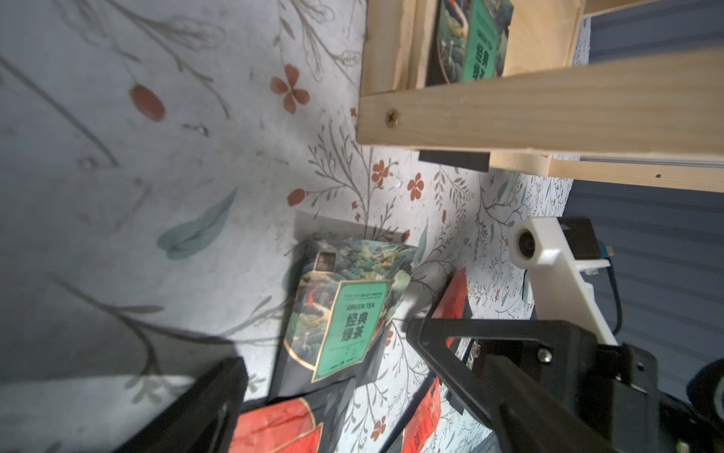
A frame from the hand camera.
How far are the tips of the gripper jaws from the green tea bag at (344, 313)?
Approximately 1.2 in.

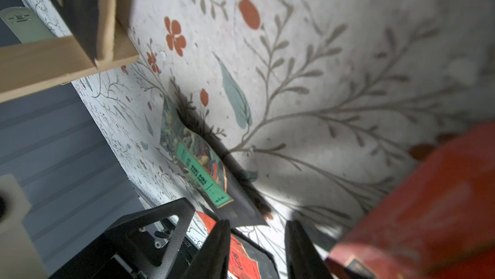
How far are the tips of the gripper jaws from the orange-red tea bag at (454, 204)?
Approximately 2.9 in.

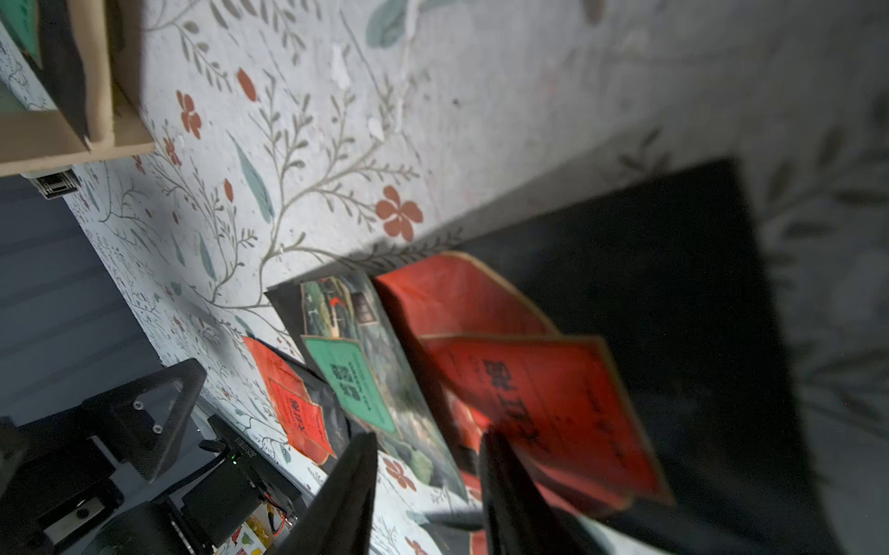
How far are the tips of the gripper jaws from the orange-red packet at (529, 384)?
Approximately 1.5 in.

